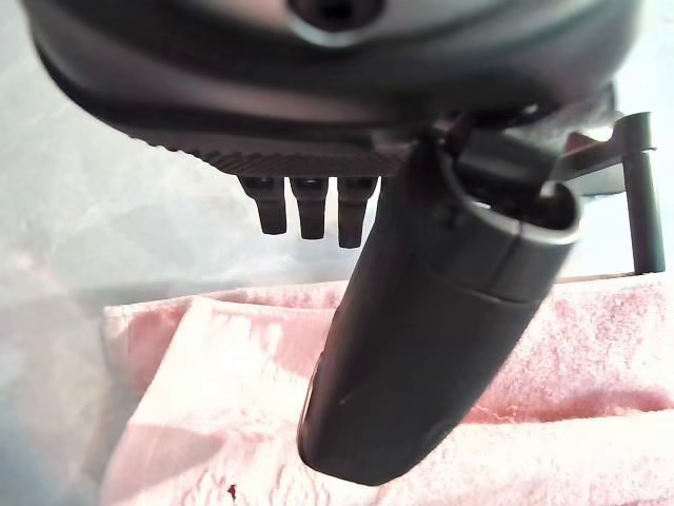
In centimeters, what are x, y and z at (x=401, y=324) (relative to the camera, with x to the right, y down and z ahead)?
(1.2, 1.2, 6.2)

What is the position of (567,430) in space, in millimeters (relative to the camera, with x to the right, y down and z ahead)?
(121, 88, 169)

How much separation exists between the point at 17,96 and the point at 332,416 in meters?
0.328

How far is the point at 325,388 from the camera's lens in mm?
85

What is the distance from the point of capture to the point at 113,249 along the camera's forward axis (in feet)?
0.771

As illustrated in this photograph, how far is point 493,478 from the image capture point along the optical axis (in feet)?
0.540

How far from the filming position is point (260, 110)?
0.051 metres

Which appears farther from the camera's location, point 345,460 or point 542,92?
point 345,460

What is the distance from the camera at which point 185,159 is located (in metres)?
0.231

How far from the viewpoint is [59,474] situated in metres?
0.239

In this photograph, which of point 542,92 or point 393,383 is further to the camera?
point 393,383

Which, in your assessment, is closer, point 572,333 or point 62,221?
point 572,333

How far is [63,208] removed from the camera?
9.28 inches

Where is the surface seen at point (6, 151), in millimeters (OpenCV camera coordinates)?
(-249, -85, 236)

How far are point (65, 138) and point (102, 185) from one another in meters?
0.044

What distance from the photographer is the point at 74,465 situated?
0.782 ft

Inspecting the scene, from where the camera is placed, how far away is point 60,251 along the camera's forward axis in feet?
0.776

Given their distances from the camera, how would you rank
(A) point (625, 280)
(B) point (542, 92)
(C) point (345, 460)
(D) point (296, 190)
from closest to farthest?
(B) point (542, 92), (C) point (345, 460), (D) point (296, 190), (A) point (625, 280)

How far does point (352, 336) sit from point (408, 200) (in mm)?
34

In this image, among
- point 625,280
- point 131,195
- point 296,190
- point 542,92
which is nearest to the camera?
point 542,92

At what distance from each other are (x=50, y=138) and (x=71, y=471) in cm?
25.0

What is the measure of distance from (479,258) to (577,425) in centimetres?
17.9
